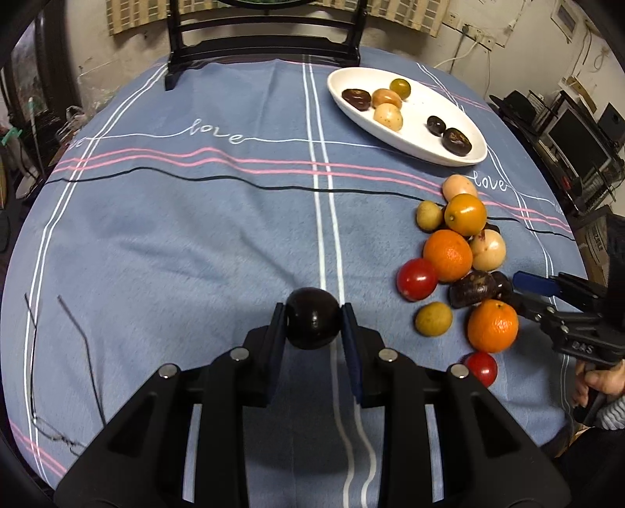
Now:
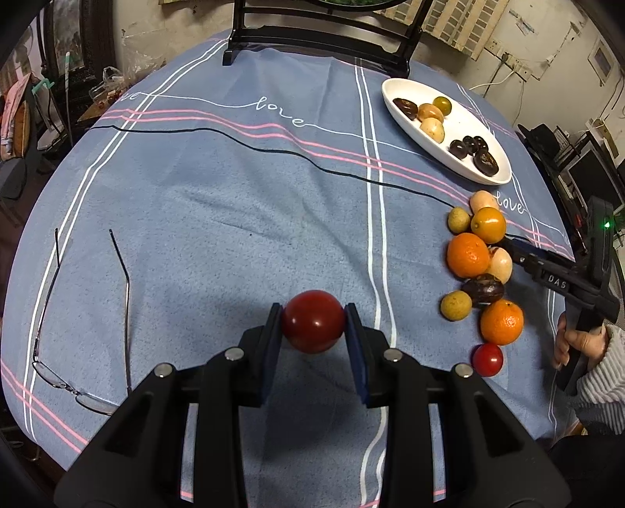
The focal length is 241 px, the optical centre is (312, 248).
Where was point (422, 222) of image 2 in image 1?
[385, 226]
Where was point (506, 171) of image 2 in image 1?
[481, 147]
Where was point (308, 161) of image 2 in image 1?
[244, 183]
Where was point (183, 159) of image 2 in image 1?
[121, 205]
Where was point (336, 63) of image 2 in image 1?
[281, 65]
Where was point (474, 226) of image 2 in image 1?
[448, 218]
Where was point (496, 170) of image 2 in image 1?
[469, 148]
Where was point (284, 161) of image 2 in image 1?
[219, 188]
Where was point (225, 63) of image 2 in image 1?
[167, 87]
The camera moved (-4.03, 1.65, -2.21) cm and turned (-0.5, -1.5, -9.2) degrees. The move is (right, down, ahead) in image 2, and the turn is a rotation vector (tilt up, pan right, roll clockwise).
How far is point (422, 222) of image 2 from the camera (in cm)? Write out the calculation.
Same point in image 1: (385, 226)
Lens distortion: too large to triangulate
Estimated depth: about 22.6 cm
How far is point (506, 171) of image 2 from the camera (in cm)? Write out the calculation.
Same point in image 1: (481, 147)
Lens distortion: too large to triangulate
Estimated depth: about 28.2 cm
